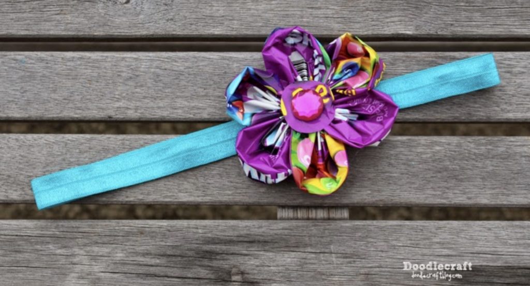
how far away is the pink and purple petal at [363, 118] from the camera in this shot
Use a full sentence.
The pink and purple petal at [363, 118] sits 0.352 metres from the camera.

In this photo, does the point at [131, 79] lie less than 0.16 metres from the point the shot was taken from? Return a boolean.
False

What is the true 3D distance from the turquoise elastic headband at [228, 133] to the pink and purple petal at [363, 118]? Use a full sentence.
The distance from the turquoise elastic headband at [228, 133] to the pink and purple petal at [363, 118] is 0.069 metres.

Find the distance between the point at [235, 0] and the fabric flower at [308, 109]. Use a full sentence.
The point at [235, 0] and the fabric flower at [308, 109] are 0.076 metres apart.

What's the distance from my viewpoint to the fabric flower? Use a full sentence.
The range from the camera to the fabric flower is 0.342 metres.

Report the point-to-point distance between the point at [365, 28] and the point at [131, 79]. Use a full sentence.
Taking depth into account, the point at [365, 28] and the point at [131, 79] are 0.125 metres apart.

